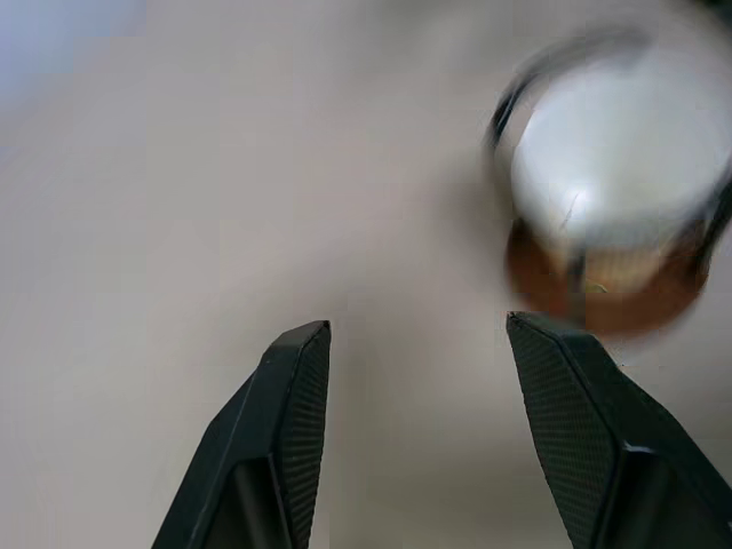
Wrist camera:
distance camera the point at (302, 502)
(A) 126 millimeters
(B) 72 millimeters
B
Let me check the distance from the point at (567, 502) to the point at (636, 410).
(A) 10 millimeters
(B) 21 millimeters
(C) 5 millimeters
B
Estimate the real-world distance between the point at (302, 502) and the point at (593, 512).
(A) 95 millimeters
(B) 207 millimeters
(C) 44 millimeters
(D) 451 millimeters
C
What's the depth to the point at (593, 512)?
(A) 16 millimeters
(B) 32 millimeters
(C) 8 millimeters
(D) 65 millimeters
D
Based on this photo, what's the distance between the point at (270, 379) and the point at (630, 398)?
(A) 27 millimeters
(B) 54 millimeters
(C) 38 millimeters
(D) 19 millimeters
B
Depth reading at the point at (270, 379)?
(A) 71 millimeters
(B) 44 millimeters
A
